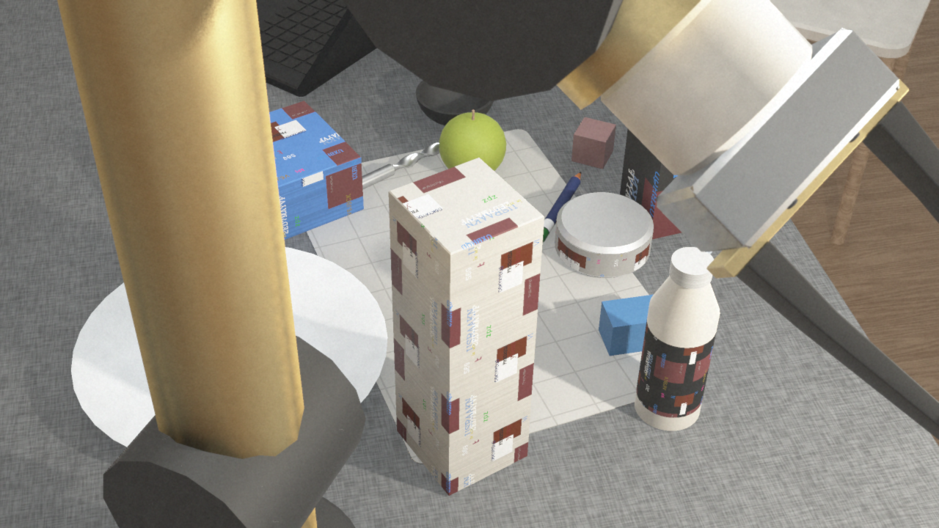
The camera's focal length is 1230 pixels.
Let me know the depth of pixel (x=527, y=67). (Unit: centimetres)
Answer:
42 centimeters
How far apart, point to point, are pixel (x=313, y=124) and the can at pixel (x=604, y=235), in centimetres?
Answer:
29 centimeters
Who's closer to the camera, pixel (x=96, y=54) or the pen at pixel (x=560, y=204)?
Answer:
pixel (x=96, y=54)
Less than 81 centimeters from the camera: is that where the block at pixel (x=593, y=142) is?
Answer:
nope
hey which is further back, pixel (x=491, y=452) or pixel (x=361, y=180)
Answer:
pixel (x=361, y=180)
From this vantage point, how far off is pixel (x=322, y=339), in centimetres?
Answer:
100 centimeters
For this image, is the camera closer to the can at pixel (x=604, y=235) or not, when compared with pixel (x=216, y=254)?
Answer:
nope
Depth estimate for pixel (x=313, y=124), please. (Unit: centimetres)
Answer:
113 centimeters
